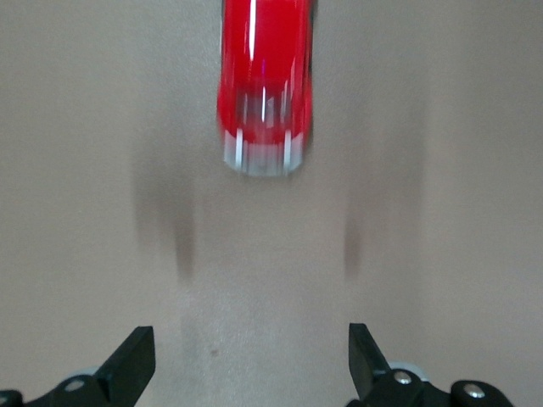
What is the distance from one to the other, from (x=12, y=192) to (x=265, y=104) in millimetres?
141

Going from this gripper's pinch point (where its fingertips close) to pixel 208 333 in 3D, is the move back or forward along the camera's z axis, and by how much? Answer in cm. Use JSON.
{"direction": "forward", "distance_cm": 1.9}

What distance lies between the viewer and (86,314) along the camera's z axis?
18.0cm

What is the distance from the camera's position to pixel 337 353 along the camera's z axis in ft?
0.613

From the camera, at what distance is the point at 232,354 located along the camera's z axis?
185 mm

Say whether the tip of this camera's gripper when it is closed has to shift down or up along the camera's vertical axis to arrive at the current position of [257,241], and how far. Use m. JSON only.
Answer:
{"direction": "up", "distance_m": 0.044}

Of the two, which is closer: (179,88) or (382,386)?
(382,386)

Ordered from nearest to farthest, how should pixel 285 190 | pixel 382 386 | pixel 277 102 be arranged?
1. pixel 382 386
2. pixel 277 102
3. pixel 285 190

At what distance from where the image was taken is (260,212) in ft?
0.578

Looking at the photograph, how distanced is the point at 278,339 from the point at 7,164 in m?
0.172

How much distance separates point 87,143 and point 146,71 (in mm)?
48

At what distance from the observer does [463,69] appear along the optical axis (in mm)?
170

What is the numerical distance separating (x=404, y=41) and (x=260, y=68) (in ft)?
0.265

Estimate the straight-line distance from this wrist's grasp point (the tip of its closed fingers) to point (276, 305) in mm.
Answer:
23

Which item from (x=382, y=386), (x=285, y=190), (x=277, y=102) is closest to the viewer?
(x=382, y=386)

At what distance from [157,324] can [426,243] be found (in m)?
0.156

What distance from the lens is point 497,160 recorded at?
0.579 feet

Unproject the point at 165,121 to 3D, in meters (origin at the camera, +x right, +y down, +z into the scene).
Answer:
(-0.056, -0.044, 0.169)

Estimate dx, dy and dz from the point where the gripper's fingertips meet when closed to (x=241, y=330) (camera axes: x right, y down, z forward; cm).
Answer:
(-0.8, 0.7, 1.9)

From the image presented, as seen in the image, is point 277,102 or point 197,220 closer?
point 277,102

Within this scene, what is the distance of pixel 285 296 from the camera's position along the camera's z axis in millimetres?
182

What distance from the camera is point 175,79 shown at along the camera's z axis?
16.7cm

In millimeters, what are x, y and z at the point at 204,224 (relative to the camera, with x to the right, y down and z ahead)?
(-38, 9, 176)

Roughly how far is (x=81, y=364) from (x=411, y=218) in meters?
0.201

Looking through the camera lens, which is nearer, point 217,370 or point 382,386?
point 382,386

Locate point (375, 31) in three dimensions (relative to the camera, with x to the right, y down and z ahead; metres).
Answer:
(0.052, -0.090, 0.167)

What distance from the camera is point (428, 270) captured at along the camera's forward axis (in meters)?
0.183
